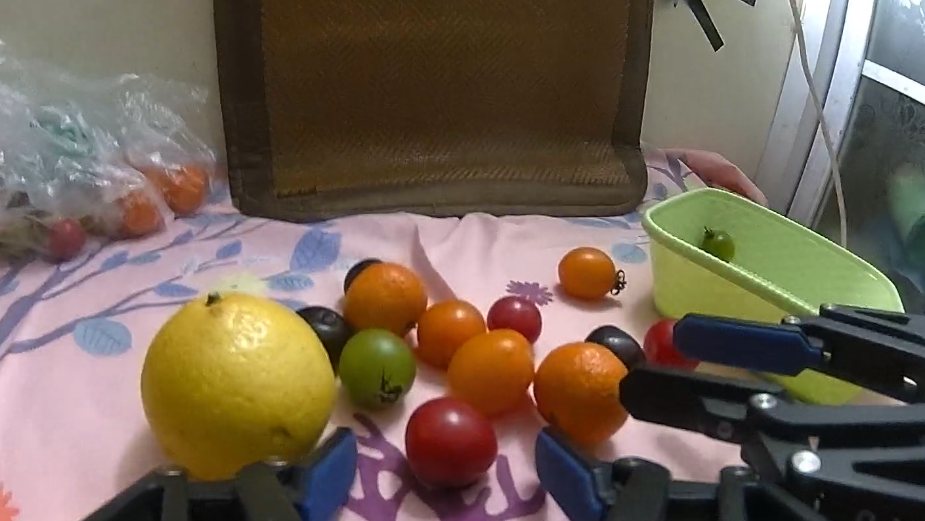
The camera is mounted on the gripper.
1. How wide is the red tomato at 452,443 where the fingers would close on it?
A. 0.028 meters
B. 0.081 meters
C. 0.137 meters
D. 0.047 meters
A.
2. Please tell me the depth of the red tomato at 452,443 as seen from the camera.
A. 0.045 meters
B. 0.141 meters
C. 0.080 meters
B.
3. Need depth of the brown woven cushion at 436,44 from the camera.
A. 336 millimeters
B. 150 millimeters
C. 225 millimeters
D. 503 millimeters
A.
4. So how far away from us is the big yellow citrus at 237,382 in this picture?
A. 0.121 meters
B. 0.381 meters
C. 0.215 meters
A.
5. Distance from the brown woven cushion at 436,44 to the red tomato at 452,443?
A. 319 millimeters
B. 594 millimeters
A.
